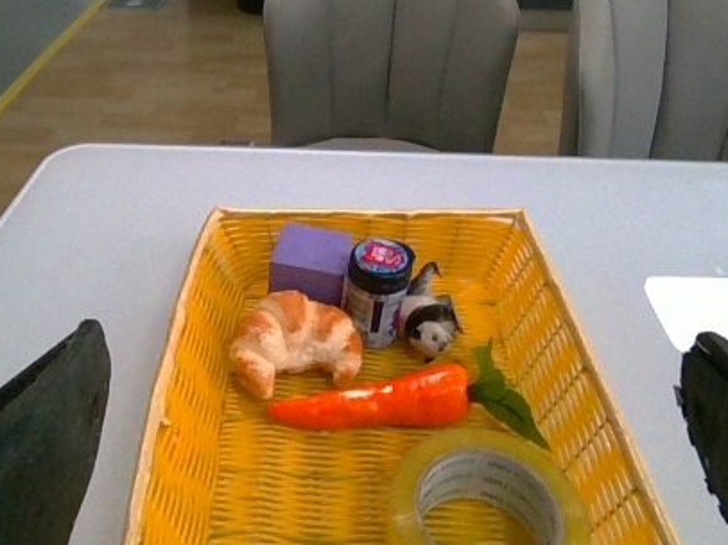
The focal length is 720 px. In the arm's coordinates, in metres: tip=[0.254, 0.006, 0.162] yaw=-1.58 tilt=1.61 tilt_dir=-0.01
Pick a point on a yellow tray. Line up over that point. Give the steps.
Yellow tray: pixel (165, 481)
Going straight down, the gripper lands: below the image
Error right in the image ≈ -0.089 m
Error up in the image ≈ 0.200 m
Image right, in the arm's axes = (cos(yaw), sin(yaw)) = (cos(-1.58), sin(-1.58)) = (-0.009, -1.000)
Image up, in the arm's axes = (-sin(yaw), cos(yaw)) = (1.000, -0.009)
Move = error right · image right + error up · image up = -0.089 · (-0.009, -1.000) + 0.200 · (1.000, -0.009) = (0.201, 0.087) m
New position = tip + move = (0.254, 0.006) + (0.201, 0.087) = (0.455, 0.093) m
Distance to move = √(0.201² + 0.087²) = 0.219 m
Lined up already (within 0.02 m)? 0.219 ≥ 0.02, so no
